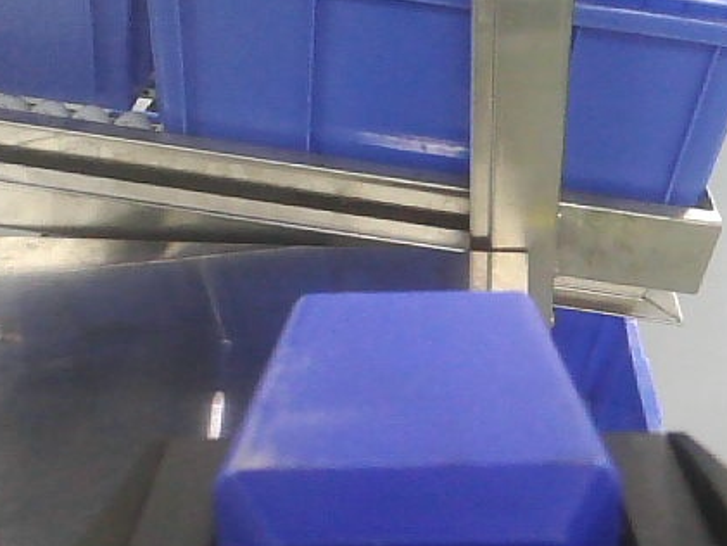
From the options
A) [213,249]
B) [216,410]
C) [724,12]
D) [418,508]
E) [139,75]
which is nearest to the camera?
[418,508]

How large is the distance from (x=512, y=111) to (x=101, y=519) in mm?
500

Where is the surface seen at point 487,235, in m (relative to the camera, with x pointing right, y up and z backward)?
(0.092, 0.028, -0.622)

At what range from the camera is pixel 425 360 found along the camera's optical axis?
0.101m

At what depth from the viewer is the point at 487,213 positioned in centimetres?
61.1

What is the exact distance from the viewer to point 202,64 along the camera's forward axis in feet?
2.151

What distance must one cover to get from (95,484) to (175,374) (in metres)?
0.090

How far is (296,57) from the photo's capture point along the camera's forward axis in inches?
25.30

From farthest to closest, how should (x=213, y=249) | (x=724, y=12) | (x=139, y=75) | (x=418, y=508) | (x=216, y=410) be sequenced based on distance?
1. (x=139, y=75)
2. (x=213, y=249)
3. (x=724, y=12)
4. (x=216, y=410)
5. (x=418, y=508)

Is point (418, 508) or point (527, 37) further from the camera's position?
point (527, 37)

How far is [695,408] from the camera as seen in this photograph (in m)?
1.574

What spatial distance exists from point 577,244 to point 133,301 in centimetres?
33.6

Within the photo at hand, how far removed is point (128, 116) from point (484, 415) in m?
0.688

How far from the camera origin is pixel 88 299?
596mm

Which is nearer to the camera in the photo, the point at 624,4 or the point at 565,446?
the point at 565,446

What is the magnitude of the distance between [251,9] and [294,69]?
53 mm

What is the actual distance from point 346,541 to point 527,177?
0.529m

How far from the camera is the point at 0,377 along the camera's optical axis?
20.93 inches

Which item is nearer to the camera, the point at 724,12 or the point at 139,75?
the point at 724,12

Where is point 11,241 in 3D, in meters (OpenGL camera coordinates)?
(-0.265, 0.025, -0.666)

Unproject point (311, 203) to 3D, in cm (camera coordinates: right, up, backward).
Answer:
(-4.1, 5.6, -67.9)

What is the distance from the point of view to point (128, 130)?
68.0cm

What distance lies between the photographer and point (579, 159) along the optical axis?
0.657m
